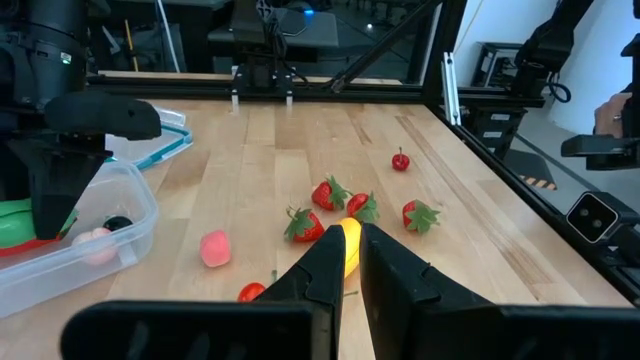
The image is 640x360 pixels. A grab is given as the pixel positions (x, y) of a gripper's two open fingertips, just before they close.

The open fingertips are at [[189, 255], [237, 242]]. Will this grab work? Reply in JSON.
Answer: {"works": true}

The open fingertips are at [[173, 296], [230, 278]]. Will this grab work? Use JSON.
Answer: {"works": false, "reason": "misses"}

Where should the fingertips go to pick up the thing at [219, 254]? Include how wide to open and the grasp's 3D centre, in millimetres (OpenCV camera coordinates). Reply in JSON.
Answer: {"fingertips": [[189, 260], [241, 250]], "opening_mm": 47, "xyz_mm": [-100, 67, 302]}

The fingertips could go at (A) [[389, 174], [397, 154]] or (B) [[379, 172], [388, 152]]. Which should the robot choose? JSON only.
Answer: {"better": "A", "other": "misses"}

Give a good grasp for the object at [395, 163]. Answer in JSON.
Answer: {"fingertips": [[375, 163], [423, 167]]}

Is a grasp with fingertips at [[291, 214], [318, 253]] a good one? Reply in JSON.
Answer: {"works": true}

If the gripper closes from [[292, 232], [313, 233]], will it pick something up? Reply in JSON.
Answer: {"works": false, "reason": "too_narrow"}

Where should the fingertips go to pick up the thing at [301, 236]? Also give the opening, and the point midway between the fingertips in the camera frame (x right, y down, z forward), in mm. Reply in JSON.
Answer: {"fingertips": [[275, 231], [330, 234]], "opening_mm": 56, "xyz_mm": [-21, 51, 334]}

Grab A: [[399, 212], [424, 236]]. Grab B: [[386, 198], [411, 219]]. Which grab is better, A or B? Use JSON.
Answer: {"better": "A", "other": "finger_hits_object"}

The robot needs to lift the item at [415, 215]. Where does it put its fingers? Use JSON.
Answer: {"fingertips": [[387, 217], [447, 232]]}

